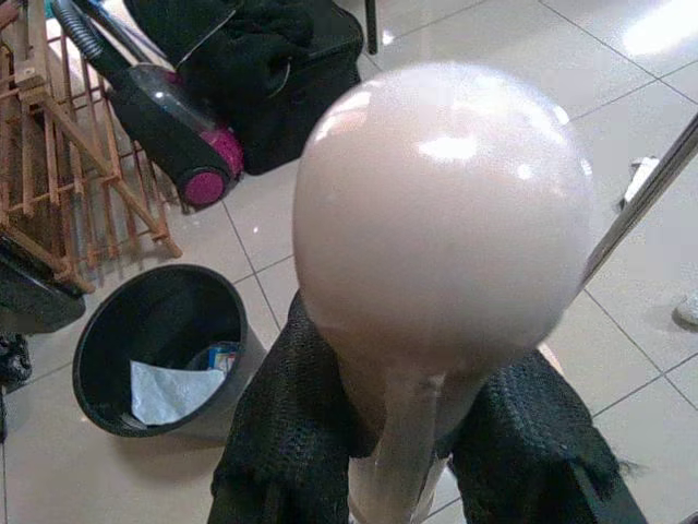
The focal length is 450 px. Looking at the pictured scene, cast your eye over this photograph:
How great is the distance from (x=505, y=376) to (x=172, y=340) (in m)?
0.793

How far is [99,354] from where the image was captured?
25.32 inches

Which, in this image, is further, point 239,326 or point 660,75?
point 660,75

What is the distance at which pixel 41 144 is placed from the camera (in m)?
0.868

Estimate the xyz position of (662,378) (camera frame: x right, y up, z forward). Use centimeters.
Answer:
(51.8, -19.3, 74.8)

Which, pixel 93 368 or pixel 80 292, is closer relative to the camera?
pixel 93 368

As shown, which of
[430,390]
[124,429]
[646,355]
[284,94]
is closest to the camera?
[430,390]

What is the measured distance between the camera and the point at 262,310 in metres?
0.888

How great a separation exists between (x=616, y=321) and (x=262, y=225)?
2.388ft

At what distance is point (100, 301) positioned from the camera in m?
0.945

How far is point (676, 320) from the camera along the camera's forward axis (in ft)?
2.594

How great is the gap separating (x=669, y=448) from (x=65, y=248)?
1159 millimetres

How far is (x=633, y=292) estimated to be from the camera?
824 mm

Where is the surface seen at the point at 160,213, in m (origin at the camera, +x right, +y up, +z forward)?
(-0.428, 0.110, 0.994)

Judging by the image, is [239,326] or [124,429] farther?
[239,326]

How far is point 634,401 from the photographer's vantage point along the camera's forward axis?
735 millimetres

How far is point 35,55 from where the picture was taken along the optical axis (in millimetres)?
640

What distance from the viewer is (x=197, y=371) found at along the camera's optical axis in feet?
2.649

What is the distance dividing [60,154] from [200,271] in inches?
16.64

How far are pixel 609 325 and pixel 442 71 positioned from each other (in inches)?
34.44

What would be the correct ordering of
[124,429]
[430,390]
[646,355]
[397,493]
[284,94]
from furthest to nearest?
[284,94] → [646,355] → [124,429] → [397,493] → [430,390]

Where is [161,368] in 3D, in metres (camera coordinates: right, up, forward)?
(-0.323, -0.178, 0.754)

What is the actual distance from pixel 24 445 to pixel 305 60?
89.8 cm
